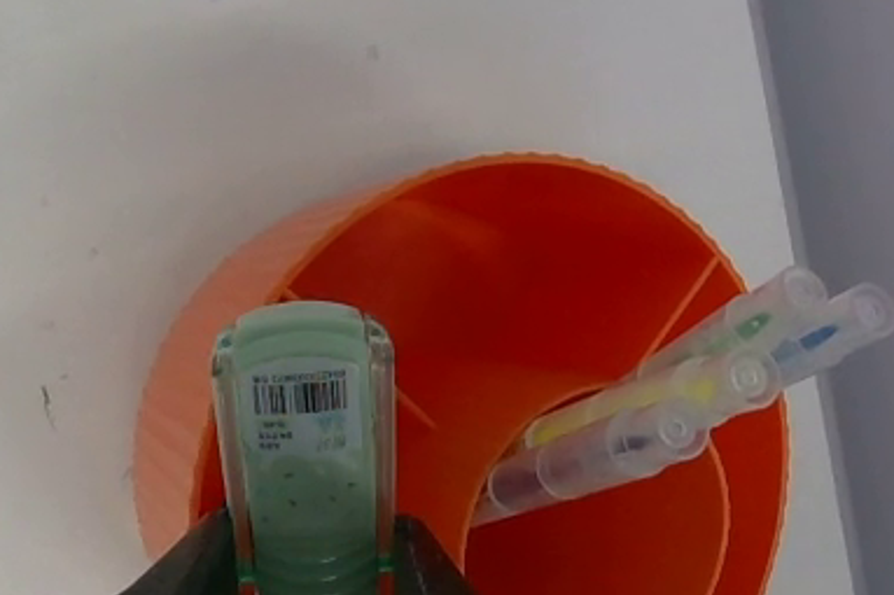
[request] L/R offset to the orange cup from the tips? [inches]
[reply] right: 1.6
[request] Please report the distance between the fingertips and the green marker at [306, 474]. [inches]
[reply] 0.7
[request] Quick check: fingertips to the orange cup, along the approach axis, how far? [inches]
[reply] 3.2
